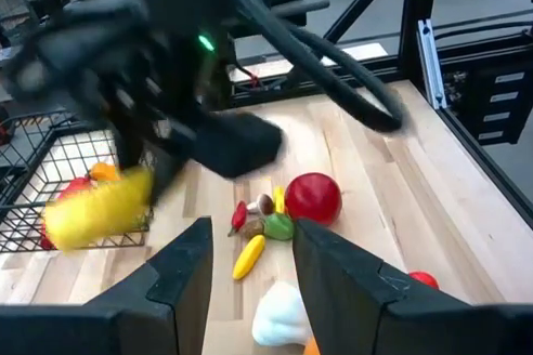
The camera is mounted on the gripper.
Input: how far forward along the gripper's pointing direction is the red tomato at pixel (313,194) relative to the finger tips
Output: Approximately 28.1 centimeters.
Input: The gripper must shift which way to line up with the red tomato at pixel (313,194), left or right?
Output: From what I can see, right.
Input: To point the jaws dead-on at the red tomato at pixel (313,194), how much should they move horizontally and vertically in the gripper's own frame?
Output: It's 9.6 centimeters to the right and 11.1 centimeters down.
